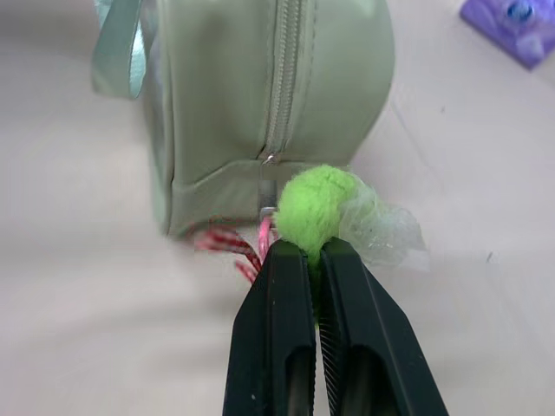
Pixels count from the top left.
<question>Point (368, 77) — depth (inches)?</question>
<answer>about 5.3 inches</answer>
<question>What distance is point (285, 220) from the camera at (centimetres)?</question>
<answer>about 8.8 centimetres</answer>
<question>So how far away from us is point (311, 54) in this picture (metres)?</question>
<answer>about 0.124 metres</answer>
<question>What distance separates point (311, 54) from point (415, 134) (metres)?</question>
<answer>about 0.215 metres</answer>
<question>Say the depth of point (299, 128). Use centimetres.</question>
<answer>about 14.3 centimetres</answer>
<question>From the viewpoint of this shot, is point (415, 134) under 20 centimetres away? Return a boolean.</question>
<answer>false</answer>
